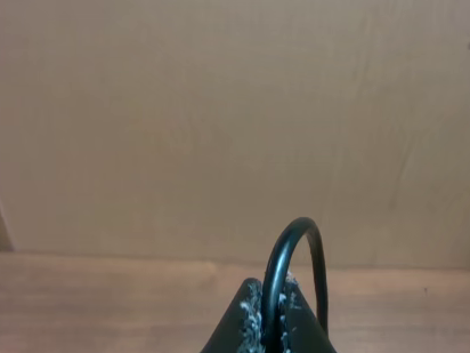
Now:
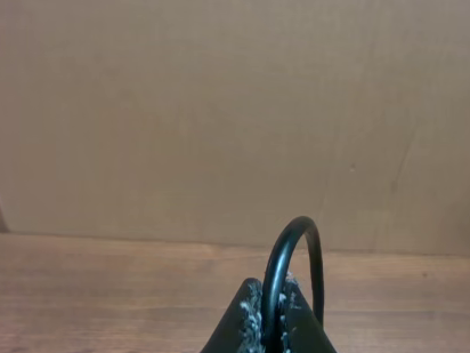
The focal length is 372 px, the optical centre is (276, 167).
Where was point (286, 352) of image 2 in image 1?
on the gripper
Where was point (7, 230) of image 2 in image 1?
[11, 248]
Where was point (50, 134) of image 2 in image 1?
[56, 154]
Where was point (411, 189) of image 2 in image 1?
[409, 203]
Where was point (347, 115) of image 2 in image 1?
[344, 133]
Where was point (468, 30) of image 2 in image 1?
[458, 49]
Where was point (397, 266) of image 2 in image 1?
[398, 281]
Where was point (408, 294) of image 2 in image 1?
[409, 308]
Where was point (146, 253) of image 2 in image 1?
[148, 270]
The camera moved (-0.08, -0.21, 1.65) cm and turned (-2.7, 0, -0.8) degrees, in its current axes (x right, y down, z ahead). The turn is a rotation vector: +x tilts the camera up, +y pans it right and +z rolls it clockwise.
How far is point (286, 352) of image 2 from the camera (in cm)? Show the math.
Same point in image 1: it moves with the camera, so can't triangulate
Depth by eye ≈ 6.2 cm
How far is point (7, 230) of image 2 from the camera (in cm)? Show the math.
Same point in image 1: (11, 248)
Lens distortion: small
With the camera's turn undone = (11, 248) rotated by (2.7, 0, 0.8) degrees = (12, 226)
Shift in x = 12 - 7 = 5 px, too small to triangulate
Depth by eye ≈ 80.0 cm
